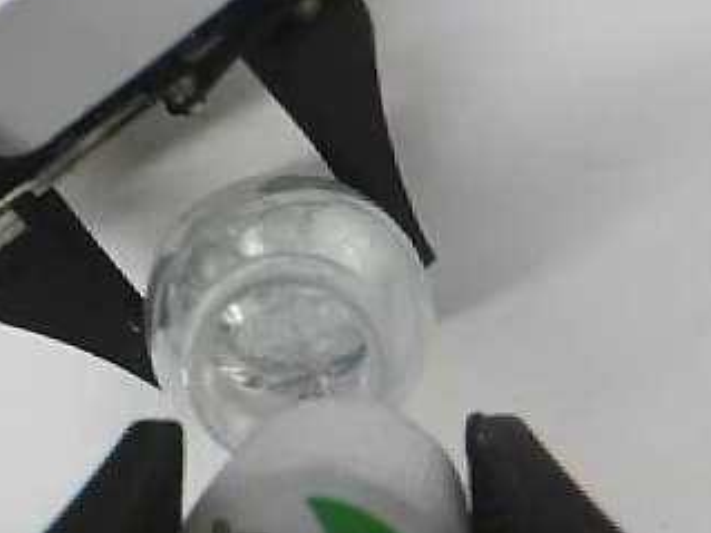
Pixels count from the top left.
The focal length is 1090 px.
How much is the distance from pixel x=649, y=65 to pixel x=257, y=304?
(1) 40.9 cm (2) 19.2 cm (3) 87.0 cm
(2)
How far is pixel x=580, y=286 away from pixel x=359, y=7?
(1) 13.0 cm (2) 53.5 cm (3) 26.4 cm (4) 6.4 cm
(1)
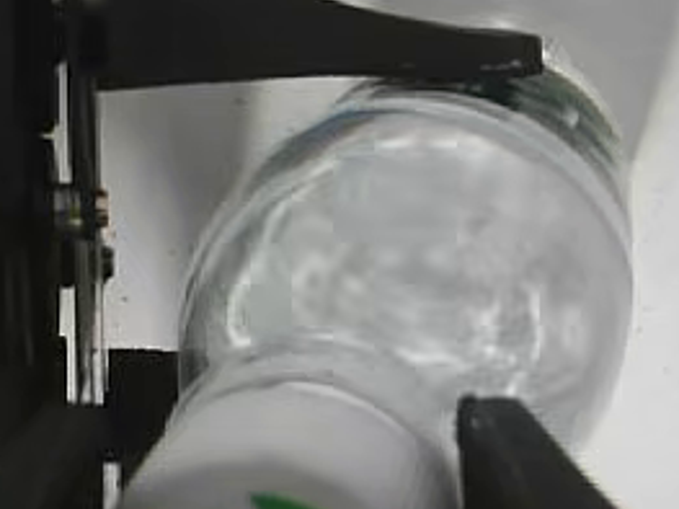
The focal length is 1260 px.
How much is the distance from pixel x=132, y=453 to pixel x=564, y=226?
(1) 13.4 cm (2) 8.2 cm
(2)
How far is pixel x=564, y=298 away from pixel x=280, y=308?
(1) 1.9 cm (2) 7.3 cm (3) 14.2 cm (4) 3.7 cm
(4)
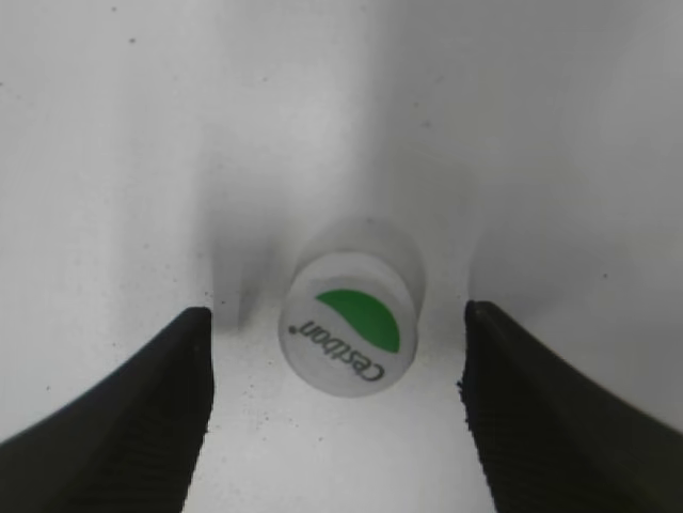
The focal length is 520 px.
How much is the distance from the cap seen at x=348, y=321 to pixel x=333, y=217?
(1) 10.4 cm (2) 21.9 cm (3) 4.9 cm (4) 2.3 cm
(4)
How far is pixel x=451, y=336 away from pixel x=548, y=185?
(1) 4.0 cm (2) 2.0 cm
(1)
